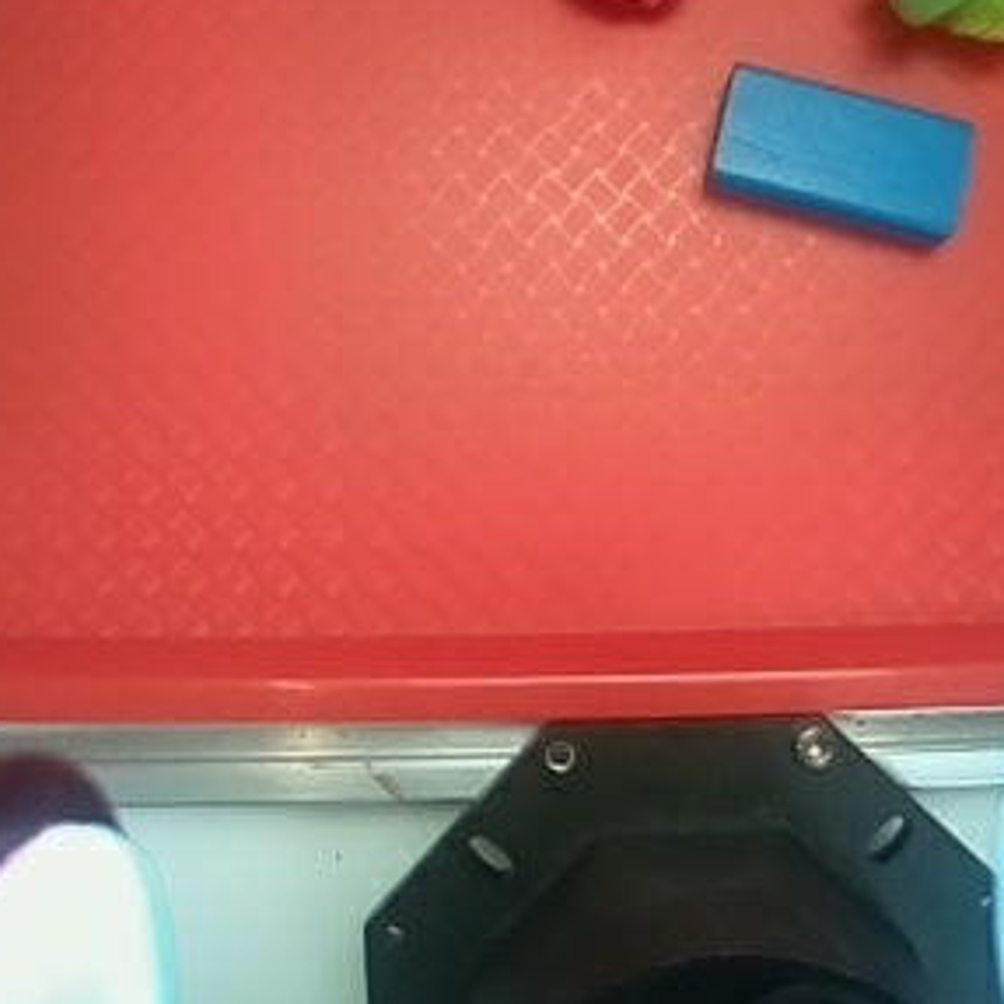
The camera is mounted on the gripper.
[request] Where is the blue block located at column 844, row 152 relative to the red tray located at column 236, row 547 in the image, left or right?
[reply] right
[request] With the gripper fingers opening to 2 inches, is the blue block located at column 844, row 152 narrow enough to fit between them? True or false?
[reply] true
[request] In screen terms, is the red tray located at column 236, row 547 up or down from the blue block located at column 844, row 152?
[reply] down
